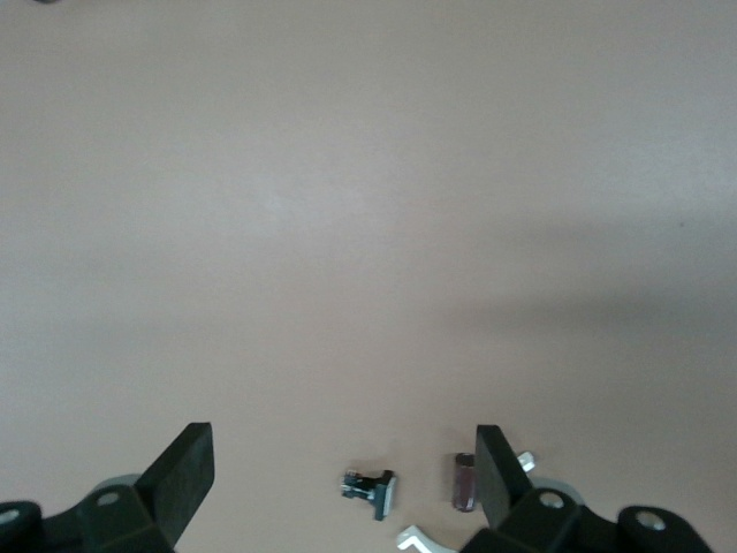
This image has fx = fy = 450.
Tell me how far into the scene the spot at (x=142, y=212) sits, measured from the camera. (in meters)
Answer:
Roughly 0.557m.
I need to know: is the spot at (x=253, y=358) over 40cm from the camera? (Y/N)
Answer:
Y
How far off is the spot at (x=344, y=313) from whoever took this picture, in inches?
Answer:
21.2in, roughly.
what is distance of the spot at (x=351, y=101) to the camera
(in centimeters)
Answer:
The camera is 50.0cm from the spot at (x=351, y=101).
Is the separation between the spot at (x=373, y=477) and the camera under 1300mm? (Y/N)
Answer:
Y
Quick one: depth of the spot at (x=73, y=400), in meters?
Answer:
0.613m, roughly.
